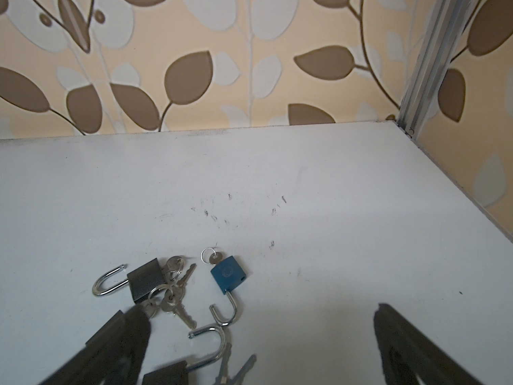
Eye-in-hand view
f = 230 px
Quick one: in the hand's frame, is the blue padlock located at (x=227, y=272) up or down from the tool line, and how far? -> down: 7.2 cm
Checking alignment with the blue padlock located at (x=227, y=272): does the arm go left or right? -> left
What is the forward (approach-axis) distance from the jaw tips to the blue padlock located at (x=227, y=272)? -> 9.2 cm
